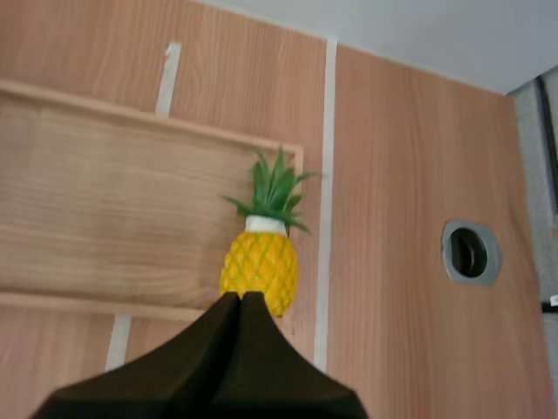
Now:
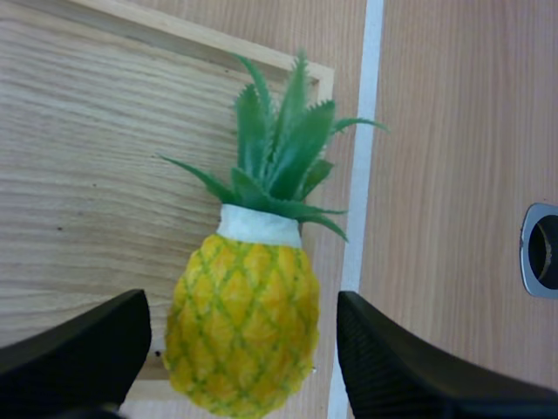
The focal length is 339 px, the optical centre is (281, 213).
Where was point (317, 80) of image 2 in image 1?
[294, 153]
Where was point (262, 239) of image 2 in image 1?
[267, 230]
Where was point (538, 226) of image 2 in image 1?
[453, 235]
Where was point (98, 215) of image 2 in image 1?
[182, 229]
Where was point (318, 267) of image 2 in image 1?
[303, 260]
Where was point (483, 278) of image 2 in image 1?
[415, 268]
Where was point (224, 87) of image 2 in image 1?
[244, 160]
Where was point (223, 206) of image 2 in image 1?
[247, 216]
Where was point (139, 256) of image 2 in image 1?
[202, 250]
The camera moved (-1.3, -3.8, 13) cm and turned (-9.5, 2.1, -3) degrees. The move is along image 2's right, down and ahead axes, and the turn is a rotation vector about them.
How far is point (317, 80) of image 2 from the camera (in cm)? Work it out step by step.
In image 1: (294, 153)
Lens distortion: small
Without the rotation = (294, 153) rotated by (9.5, -2.1, 3) degrees = (287, 93)
Shift in x = 287 − 317 = -30 px
Pixels from centre = 287 − 281 = 6 px
Depth = (focal length × move right − pixels from centre × move ahead) / shift = (339 × (-1.3) − 6 × 13) / (-30) = (-440.7 − 78) / (-30) = -518.7 / (-30) = 17.3 cm
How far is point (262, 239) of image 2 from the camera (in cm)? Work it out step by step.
In image 1: (267, 230)
Lens distortion: small
Without the rotation = (267, 230) rotated by (9.5, -2.1, 3) degrees = (255, 173)
Shift in y = 173 − 239 = -66 px
Pixels from centre = 173 − 213 = -40 px
Depth = (focal length × move down − pixels from centre × move ahead) / shift = (339 × (-3.8) − (-40) × 13) / (-66) = (-1288.2 − (-520)) / (-66) = -768.2 / (-66) = 11.6 cm
